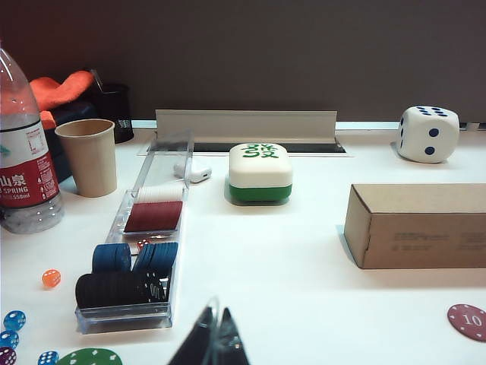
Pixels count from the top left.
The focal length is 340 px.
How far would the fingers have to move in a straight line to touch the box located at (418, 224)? Roughly 29.9 centimeters.
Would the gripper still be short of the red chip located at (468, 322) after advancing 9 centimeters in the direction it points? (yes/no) Yes.
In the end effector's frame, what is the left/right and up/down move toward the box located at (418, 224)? The gripper should go 17.2 centimeters to the right and 12.0 centimeters down.
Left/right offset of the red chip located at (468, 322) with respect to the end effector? 19.7 centimeters to the right or so.
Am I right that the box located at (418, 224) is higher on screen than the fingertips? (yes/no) Yes.
